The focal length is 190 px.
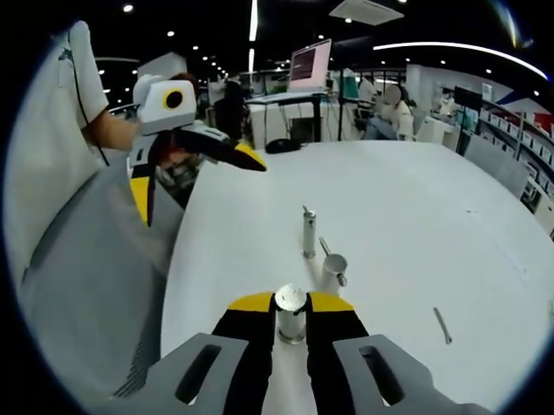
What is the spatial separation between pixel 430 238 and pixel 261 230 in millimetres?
269

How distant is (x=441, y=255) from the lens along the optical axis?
18.3 centimetres

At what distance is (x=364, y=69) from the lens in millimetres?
4019

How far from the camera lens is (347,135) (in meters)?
1.99

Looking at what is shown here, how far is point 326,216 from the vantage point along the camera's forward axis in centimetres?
28.2

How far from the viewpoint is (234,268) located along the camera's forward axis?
21.5cm

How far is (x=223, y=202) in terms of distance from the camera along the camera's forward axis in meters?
0.34

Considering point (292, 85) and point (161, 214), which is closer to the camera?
point (161, 214)

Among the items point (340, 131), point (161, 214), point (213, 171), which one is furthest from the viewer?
point (340, 131)

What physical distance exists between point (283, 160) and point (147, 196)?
39.5cm

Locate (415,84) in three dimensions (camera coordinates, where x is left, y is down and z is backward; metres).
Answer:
(-4.013, -3.710, -3.349)

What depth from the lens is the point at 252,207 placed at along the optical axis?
1.048ft

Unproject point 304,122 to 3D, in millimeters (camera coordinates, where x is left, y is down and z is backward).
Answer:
(-346, -1125, -2245)

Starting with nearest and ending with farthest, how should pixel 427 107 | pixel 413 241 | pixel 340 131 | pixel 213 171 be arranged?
pixel 413 241 → pixel 213 171 → pixel 340 131 → pixel 427 107

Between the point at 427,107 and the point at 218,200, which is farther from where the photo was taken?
the point at 427,107

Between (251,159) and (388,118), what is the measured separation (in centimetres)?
221.4

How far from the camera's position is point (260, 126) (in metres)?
2.03

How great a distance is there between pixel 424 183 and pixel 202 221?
50.0 cm

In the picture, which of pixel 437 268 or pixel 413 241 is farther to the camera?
pixel 413 241

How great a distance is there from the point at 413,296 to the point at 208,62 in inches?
247.74

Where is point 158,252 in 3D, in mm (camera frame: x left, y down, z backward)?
(200, 74, -258)

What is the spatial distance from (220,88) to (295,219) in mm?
4233

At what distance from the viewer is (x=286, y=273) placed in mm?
205
